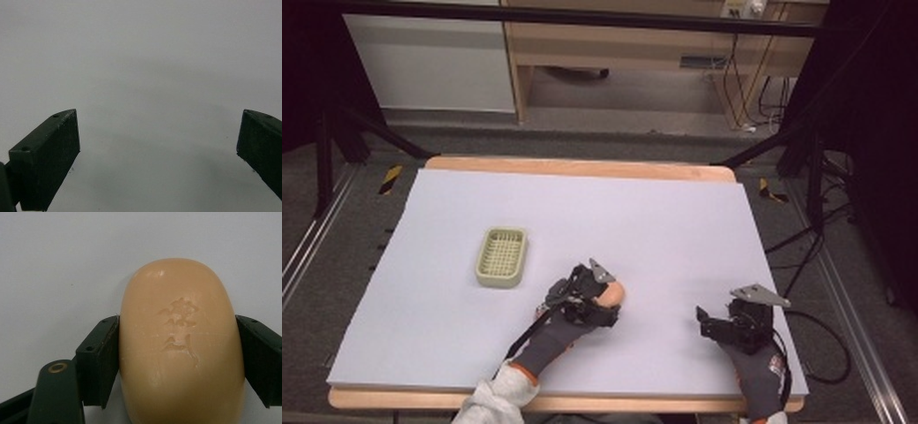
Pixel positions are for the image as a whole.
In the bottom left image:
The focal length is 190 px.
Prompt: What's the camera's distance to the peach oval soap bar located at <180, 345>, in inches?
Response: 2.8 in

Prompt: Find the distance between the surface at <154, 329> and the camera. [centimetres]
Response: 7.5 cm

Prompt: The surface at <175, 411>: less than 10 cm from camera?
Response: yes

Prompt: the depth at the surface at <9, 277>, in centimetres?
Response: 13.3 cm

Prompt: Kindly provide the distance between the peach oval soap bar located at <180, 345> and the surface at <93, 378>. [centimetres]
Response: 3.3 cm

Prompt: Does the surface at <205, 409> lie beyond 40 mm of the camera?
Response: yes

